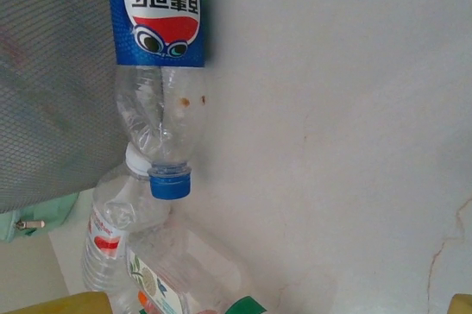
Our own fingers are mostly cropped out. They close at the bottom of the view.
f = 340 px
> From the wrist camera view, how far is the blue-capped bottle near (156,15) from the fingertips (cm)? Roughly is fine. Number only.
19
